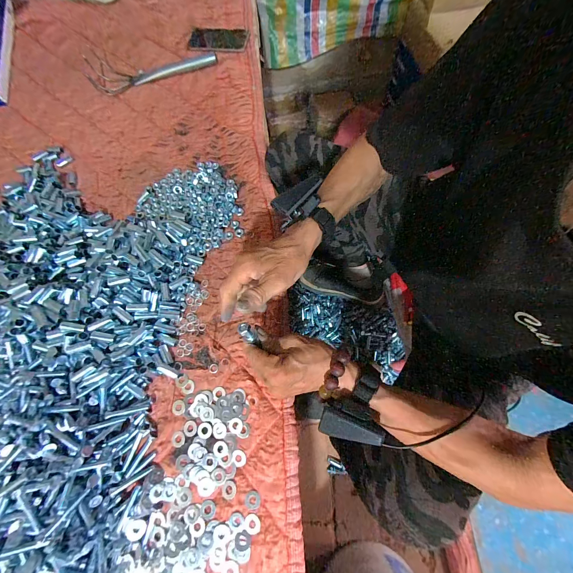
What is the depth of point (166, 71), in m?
0.64
